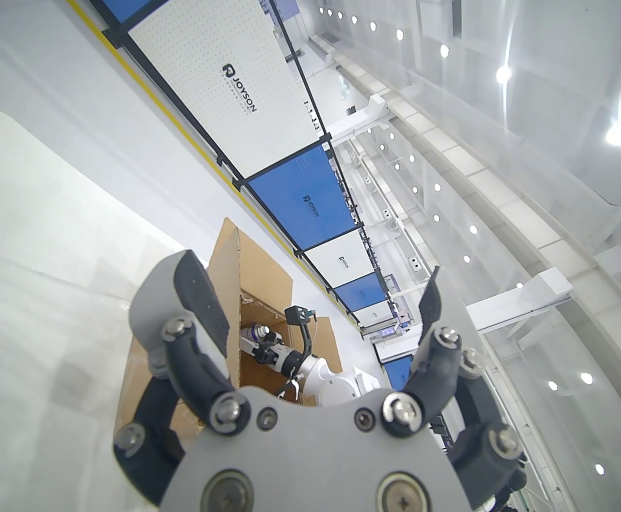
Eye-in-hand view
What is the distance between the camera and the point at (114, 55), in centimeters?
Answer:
Its depth is about 151.2 cm.
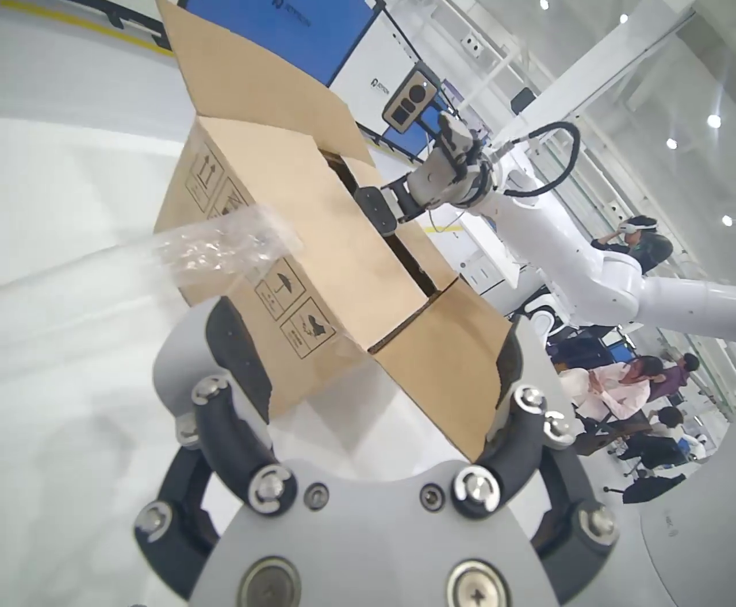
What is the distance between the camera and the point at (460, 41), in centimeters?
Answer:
Its depth is about 503.7 cm.
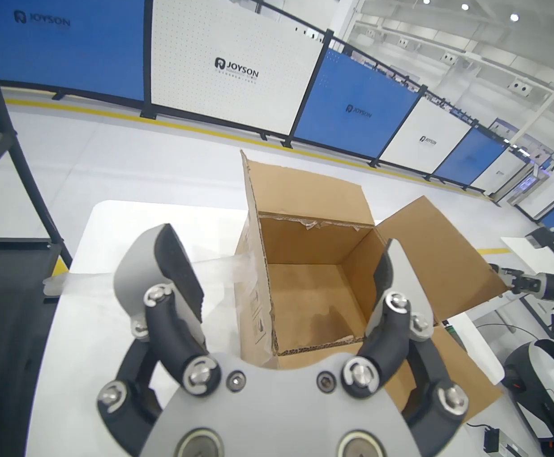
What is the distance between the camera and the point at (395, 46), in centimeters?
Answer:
Its depth is about 522.4 cm.
